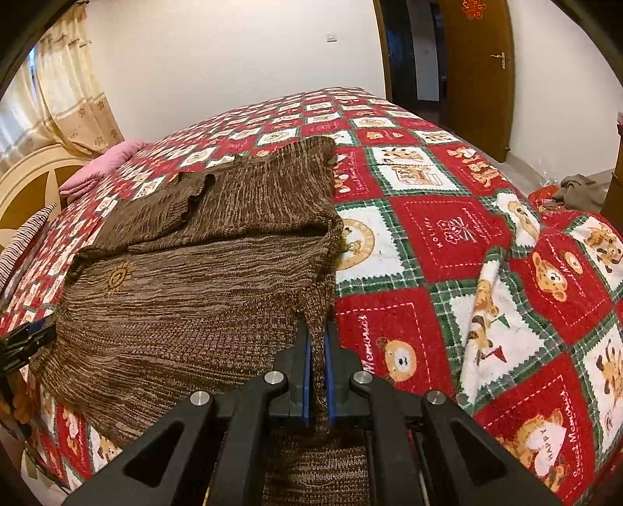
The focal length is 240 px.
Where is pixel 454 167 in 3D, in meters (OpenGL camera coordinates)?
(0.173, 0.124, -0.240)

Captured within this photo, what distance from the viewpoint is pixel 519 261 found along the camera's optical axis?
12.6cm

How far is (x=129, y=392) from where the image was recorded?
10.5 centimetres

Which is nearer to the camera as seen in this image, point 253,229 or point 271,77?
point 253,229

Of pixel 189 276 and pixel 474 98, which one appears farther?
pixel 474 98

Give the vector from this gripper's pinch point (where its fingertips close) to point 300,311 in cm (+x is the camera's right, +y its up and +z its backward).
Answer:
(-0.9, 1.2, -0.5)

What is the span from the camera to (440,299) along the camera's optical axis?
0.428 ft

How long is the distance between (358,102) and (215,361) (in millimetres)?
732

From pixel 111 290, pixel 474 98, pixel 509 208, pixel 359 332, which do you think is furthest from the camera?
pixel 474 98

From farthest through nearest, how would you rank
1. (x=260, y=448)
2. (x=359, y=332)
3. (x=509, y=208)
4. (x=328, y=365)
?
1. (x=509, y=208)
2. (x=359, y=332)
3. (x=328, y=365)
4. (x=260, y=448)

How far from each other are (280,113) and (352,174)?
557mm

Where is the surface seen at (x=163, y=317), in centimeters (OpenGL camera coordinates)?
(-11.8, -3.9, -15.7)

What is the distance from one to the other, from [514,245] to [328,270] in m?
0.146

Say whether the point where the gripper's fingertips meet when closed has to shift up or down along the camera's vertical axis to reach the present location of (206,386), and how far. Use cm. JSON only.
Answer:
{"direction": "down", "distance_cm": 2.8}

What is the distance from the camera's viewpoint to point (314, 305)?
13.4cm

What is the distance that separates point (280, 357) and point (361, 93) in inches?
39.42

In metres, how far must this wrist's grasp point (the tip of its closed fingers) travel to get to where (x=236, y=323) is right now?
0.050

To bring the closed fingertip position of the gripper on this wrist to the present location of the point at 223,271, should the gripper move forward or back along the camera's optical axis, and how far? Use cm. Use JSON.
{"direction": "forward", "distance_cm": 4.8}

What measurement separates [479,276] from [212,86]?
2.303 metres

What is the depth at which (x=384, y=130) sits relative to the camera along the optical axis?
35.8cm

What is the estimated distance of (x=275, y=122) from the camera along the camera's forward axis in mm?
538

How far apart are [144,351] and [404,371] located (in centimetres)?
16.4

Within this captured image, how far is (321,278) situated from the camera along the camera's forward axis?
14.9cm

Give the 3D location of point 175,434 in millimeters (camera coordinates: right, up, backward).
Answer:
(-41, -50, -49)

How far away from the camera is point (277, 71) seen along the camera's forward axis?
4.987 feet

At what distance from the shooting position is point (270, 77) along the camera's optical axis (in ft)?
5.081
